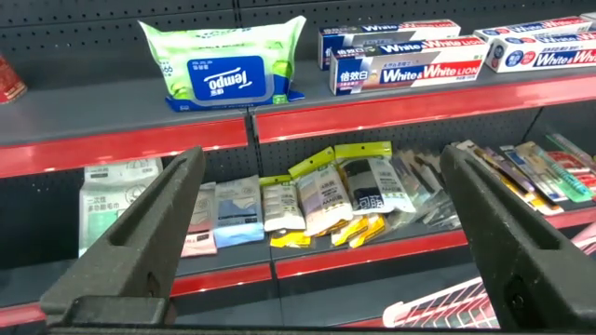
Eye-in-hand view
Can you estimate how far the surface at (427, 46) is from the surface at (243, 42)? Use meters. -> 0.259
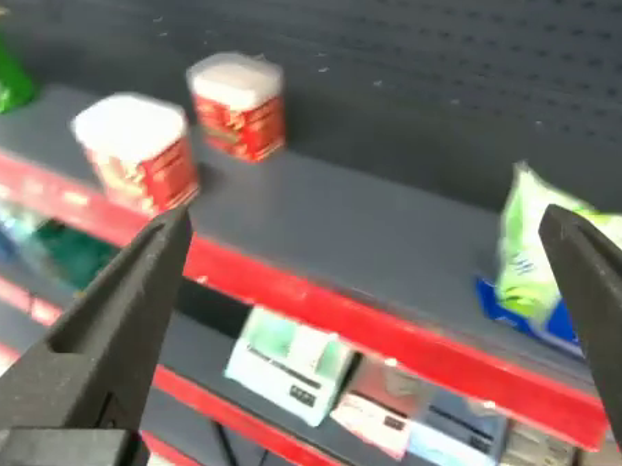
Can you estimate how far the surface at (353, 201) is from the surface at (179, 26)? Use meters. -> 0.447
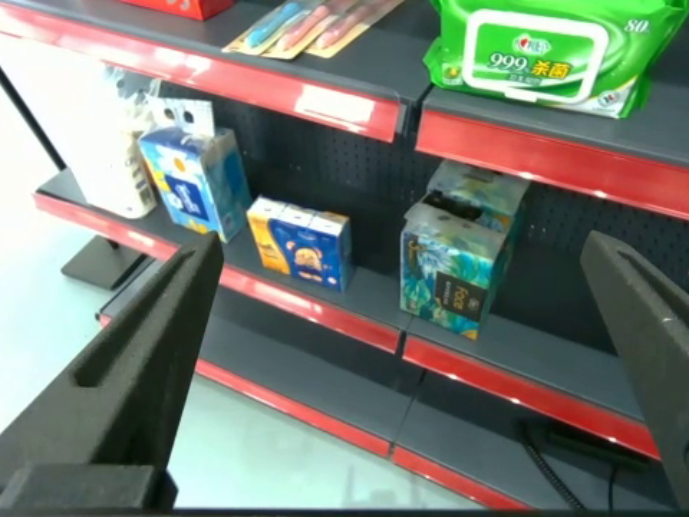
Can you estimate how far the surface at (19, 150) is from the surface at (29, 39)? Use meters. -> 1.486
